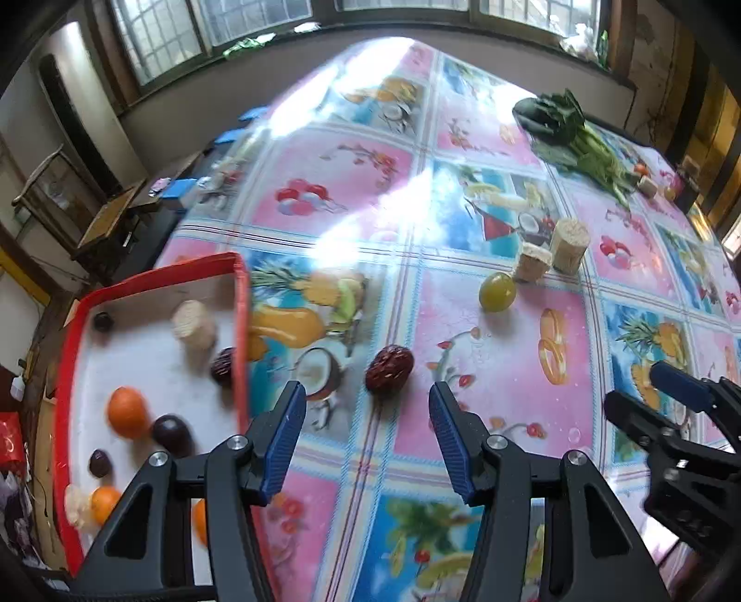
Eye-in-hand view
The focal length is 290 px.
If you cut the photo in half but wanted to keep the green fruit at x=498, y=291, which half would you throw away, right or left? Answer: Left
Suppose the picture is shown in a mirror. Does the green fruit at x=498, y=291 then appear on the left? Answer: Yes
